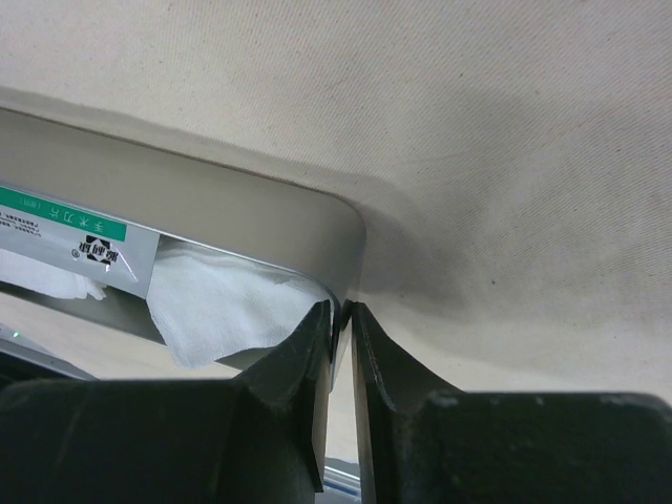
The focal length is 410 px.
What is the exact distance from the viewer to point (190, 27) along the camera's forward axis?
95 millimetres

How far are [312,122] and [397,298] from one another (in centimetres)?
7.9

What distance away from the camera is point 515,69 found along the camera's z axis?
8.4 centimetres

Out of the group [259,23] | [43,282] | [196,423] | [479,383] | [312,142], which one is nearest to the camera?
[196,423]

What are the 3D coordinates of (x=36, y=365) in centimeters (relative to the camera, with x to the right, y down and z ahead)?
(-34.1, 11.9, 45.1)

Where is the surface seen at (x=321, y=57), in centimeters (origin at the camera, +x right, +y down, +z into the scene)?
(-0.5, -4.5, 9.2)

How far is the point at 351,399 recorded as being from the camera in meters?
0.255

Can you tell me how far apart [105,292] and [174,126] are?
0.094 metres

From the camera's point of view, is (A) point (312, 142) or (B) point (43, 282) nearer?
(A) point (312, 142)

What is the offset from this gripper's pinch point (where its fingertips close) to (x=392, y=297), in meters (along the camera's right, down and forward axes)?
(0.020, -0.003, 0.010)

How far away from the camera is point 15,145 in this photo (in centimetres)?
12.3

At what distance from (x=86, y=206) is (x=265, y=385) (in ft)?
0.261

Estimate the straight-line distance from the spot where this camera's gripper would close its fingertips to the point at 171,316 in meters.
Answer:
0.061

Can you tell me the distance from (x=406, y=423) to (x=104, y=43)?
0.117 meters

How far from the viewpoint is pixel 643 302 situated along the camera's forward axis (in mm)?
124

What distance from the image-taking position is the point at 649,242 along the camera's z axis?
10.7 centimetres

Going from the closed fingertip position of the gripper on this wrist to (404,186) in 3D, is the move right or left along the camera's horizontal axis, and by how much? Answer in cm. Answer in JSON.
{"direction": "right", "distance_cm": 1.8}

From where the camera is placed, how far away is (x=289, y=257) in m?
0.110

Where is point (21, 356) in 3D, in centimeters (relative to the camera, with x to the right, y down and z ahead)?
(-34.5, 10.4, 43.5)

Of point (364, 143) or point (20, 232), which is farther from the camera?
point (20, 232)

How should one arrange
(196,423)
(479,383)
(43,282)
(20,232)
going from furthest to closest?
(479,383)
(43,282)
(20,232)
(196,423)

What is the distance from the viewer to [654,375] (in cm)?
14.9

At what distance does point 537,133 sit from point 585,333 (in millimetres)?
84

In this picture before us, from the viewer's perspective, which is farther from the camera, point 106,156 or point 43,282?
point 43,282

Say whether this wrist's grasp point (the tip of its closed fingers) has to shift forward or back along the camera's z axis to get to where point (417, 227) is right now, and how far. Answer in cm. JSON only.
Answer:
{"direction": "back", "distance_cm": 2.3}

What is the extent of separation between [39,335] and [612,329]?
0.415m

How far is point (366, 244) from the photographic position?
13.9 cm
